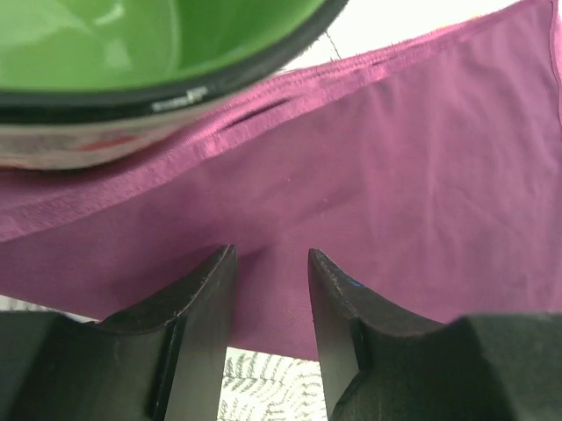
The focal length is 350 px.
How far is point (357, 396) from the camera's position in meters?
0.066

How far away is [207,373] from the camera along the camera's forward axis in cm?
9.1

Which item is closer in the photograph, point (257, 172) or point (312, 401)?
point (257, 172)

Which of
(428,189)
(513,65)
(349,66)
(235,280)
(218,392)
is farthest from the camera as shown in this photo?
(513,65)

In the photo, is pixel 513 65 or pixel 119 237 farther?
pixel 513 65

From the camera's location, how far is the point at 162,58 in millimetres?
133

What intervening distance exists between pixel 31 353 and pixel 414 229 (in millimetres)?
223

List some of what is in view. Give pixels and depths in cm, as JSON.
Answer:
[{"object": "cloth", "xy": [421, 158], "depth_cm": 22.2}, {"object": "green mug", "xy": [132, 44], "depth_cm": 12.8}]

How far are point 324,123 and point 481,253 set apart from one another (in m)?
0.180

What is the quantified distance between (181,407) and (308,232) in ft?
0.385

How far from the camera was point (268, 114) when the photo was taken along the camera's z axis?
16.2 centimetres

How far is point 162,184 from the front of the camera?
0.139 meters

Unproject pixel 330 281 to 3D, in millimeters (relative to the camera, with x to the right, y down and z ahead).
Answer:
(17, 20, 103)

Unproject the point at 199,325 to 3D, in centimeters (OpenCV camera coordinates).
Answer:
(-1.8, 2.7, 8.2)

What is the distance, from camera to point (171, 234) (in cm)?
14.2

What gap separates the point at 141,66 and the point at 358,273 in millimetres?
152

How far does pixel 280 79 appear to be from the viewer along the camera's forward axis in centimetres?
16.4

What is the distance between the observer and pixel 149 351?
1.96 inches
